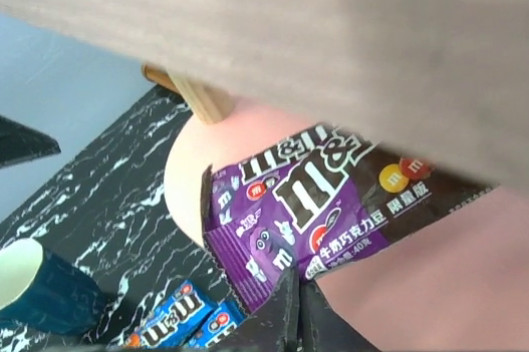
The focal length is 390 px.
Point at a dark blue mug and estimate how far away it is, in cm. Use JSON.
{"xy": [29, 286], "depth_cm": 38.1}
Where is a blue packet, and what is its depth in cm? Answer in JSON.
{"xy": [181, 315], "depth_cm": 41.8}
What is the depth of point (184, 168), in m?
0.28
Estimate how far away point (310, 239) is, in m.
0.14
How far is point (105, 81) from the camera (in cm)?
70.4
